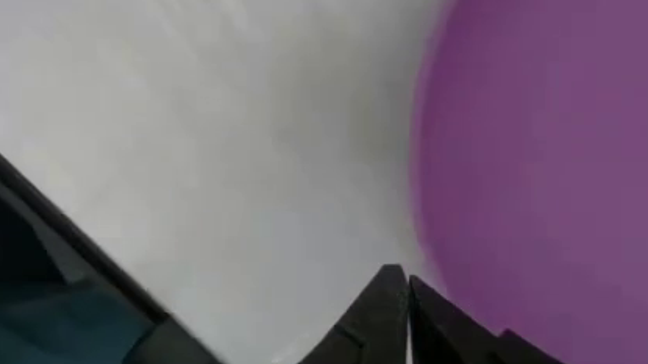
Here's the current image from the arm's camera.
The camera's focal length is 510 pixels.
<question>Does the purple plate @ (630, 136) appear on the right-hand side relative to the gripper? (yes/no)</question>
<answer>yes</answer>
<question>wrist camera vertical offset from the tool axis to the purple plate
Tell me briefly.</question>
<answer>Around 1.9 centimetres up, I think.</answer>
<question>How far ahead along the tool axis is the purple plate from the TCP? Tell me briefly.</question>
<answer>Something like 5.5 centimetres.</answer>
